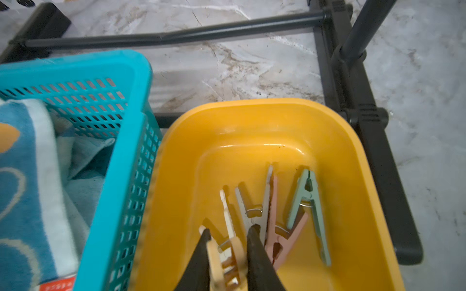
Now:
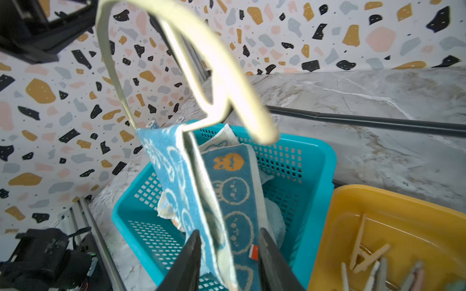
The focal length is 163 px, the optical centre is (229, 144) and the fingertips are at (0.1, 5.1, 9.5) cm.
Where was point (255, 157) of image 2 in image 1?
[51, 118]
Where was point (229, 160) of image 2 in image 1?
out of view
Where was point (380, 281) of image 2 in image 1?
[240, 212]
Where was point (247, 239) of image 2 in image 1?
[26, 281]
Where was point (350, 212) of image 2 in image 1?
[212, 145]
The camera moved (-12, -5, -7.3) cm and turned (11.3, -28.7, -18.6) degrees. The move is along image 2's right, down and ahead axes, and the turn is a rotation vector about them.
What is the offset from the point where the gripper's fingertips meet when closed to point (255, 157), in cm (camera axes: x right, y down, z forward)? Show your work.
Match in image 1: (51, 118)
Lens distortion: small
Without the rotation = (51, 118) rotated by (-11.3, 28.7, 18.6) degrees = (182, 125)
Parallax in x = 182 - 255 = -73 px
Pixels from centre = 182 - 229 = -47 px
Depth = (focal length * move right - pixels from centre * move ahead) / parallax = (163 * (-12) - (-47) * (-7.3)) / (-73) = (-1956 - 343.1) / (-73) = -2299.1 / (-73) = 31.5 cm
Right of the camera ~ 5.0 cm
Down from the camera ~ 2.3 cm
Offset = (right, down, depth) - fingertips = (5.0, 2.3, 31.5) - (0.1, 5.1, 9.5) = (4.9, -2.8, 22.0) cm
Between the fingers? no
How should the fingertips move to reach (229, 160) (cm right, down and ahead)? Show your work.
Match in image 1: out of view, so can't triangulate
Estimated depth ~ 31.1 cm
Right of the camera ~ 0.1 cm
Down from the camera ~ 2.8 cm
Offset = (right, down, depth) - fingertips = (0.1, 2.8, 31.1) - (0.1, 5.1, 9.5) = (0.0, -2.3, 21.6) cm
Between the fingers? no
